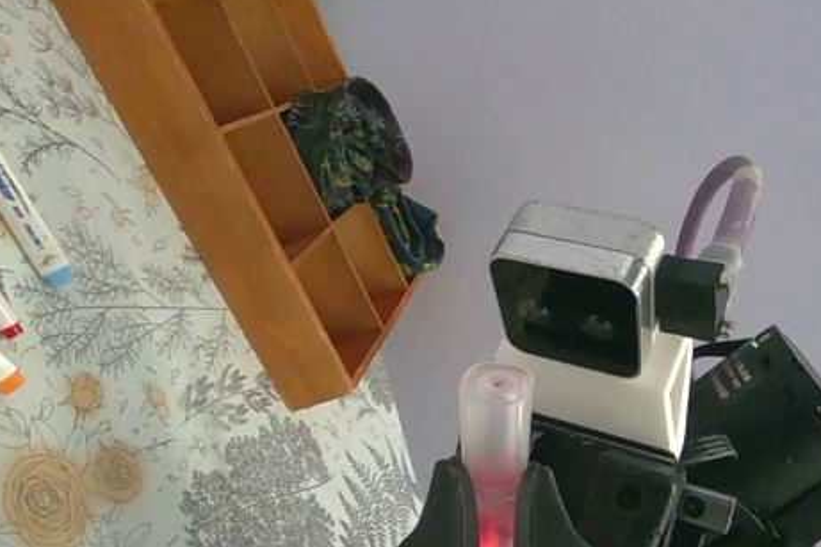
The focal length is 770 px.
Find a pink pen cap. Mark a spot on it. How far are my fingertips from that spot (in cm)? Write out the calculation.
Where the fingertips would meet: pixel (505, 482), depth: about 14.9 cm
Pink pen cap: pixel (494, 385), depth: about 12.9 cm
Ahead = object depth - fingertip depth = 12.9 - 14.9 = -2.0 cm
Right of the fingertips: about -0.2 cm
Down from the fingertips: about -1.9 cm
Straight-line distance = sqrt(ahead^2 + right^2 + down^2) = sqrt((-2.0)^2 + (-0.2)^2 + (-1.9)^2) = 2.8 cm
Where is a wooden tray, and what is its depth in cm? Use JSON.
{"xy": [205, 43], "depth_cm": 48.3}
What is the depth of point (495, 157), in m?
0.728
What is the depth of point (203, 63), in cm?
49.0
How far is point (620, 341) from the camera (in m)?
0.206
